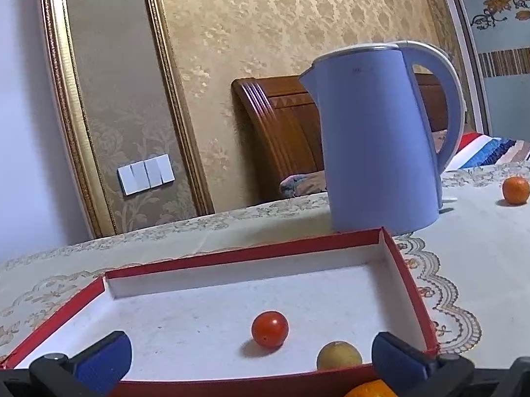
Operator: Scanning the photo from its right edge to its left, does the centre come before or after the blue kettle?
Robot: after
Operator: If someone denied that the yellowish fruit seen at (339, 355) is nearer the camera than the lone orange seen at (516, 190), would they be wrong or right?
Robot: wrong
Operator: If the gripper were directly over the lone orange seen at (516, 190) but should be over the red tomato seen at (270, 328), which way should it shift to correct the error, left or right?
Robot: left
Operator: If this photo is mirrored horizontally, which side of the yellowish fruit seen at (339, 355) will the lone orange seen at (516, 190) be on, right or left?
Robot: left
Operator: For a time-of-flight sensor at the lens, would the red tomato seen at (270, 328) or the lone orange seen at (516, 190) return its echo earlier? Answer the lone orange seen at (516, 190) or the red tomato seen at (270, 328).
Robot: the red tomato
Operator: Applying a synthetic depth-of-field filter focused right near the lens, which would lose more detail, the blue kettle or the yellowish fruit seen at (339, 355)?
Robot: the blue kettle
